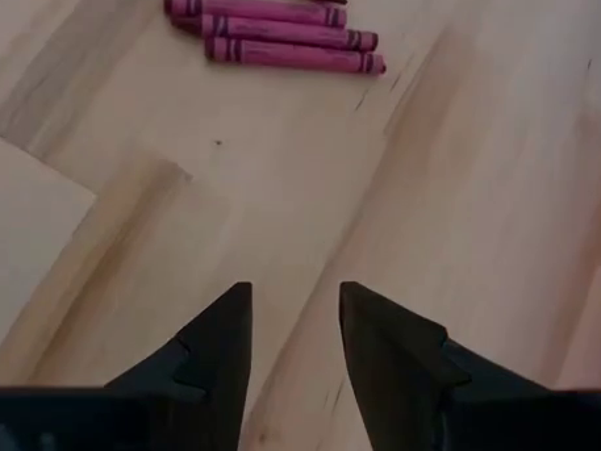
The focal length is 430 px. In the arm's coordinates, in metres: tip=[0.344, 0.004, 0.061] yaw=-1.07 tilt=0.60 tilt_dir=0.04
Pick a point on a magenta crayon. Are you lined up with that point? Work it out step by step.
Magenta crayon: pixel (245, 51)
Where the gripper would land if it went straight down: (243, 306)
Offset right in the picture ≈ -0.004 m
Offset up in the picture ≈ 0.104 m
Picture right, in the arm's axes = (cos(yaw), sin(yaw)) = (cos(-1.07), sin(-1.07)) = (0.480, -0.877)
Picture up, in the arm's axes = (-sin(yaw), cos(yaw)) = (0.877, 0.480)
Move = offset right * picture right + offset up * picture up = -0.004 * (0.480, -0.877) + 0.104 * (0.877, 0.480) = (0.089, 0.053) m
Goal = tip + move = (0.344, 0.004) + (0.089, 0.053) = (0.433, 0.057) m
Distance to move = sqrt(0.089^2 + 0.053^2) = 0.104 m
Lined up (within 0.02 m)? 0.104 >= 0.02, so no
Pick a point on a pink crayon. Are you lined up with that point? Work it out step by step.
Pink crayon: pixel (207, 25)
Where the gripper would land if it went straight down: (243, 306)
Offset right in the picture ≈ -0.020 m
Offset up in the picture ≈ 0.111 m
Picture right, in the arm's axes = (cos(yaw), sin(yaw)) = (cos(-1.07), sin(-1.07)) = (0.480, -0.877)
Picture up, in the arm's axes = (-sin(yaw), cos(yaw)) = (0.877, 0.480)
Move = offset right * picture right + offset up * picture up = -0.020 * (0.480, -0.877) + 0.111 * (0.877, 0.480) = (0.088, 0.071) m
Goal = tip + move = (0.344, 0.004) + (0.088, 0.071) = (0.432, 0.075) m
Distance to move = sqrt(0.088^2 + 0.071^2) = 0.113 m
Lined up (within 0.02 m)? 0.113 >= 0.02, so no
